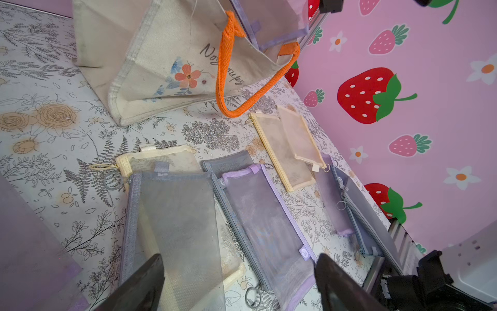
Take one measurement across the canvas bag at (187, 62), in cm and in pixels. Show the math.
Real size ≈ 36.4 cm
Edge pixels: (75, 62), (293, 62)
Apparent size = 293 - 75 = 218 px
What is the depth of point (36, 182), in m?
0.207
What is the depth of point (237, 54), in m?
0.261
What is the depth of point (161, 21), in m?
0.203
